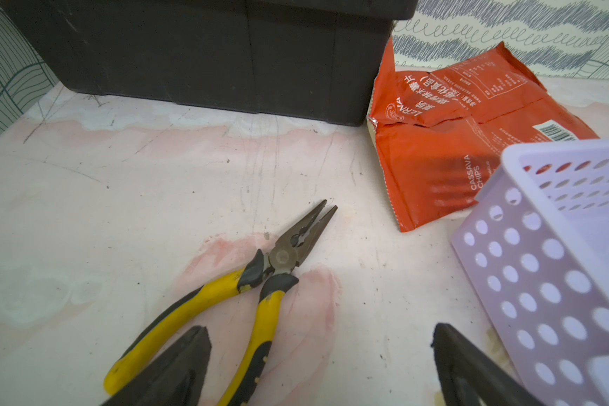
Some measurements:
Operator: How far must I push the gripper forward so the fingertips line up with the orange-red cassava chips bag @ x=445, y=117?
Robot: 19.2 cm
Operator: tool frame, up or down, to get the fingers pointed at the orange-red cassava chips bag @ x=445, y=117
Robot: up
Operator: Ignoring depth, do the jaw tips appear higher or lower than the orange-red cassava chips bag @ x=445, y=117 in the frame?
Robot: lower
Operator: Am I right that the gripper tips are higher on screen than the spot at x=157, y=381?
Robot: yes
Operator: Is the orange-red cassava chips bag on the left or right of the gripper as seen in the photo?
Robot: right
